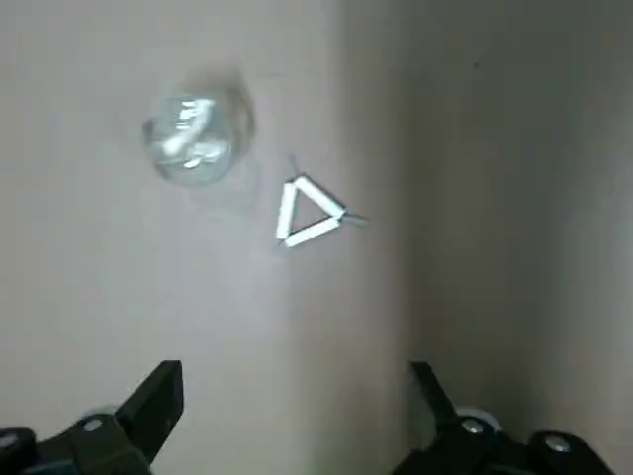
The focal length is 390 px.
the clay triangle @ (306, 213) ahead of fingertips along the gripper's pointing direction (centimetres):
22.9
fingers-to-clay triangle @ (306, 213) vertical offset, gripper frame (centimetres):
up by 5.1
